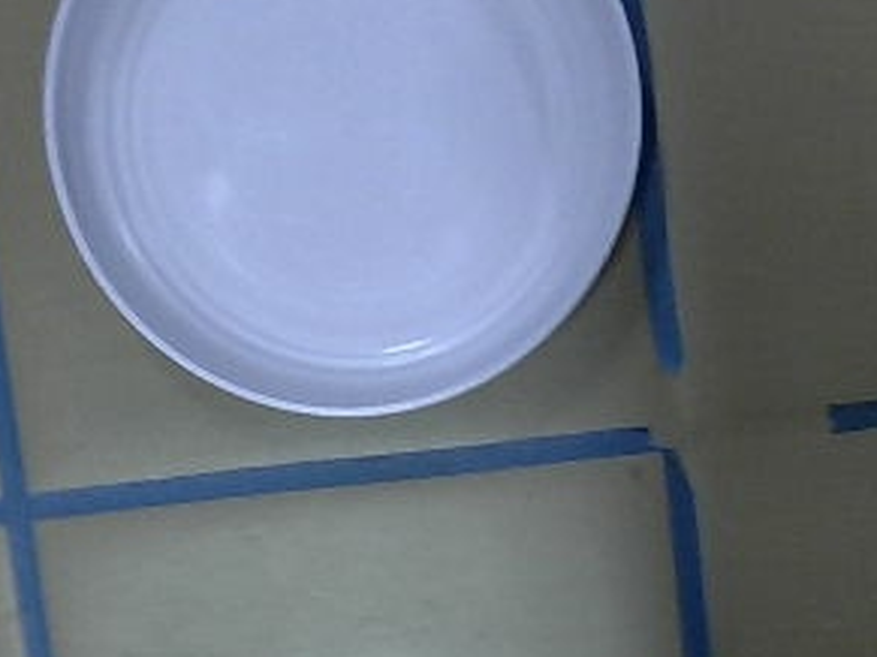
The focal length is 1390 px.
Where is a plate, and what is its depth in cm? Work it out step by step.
Location: (342, 82)
Opposite edges: (46, 110), (640, 110)
Span in pixels = 640 - 46 = 594 px
Real span: about 19.9 cm
Distance from the camera = focal length * real span / span in pixels = 1390 * 19.9 / 594 = 46.6 cm
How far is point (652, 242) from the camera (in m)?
0.493
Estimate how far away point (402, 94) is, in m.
0.482
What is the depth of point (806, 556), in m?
0.506
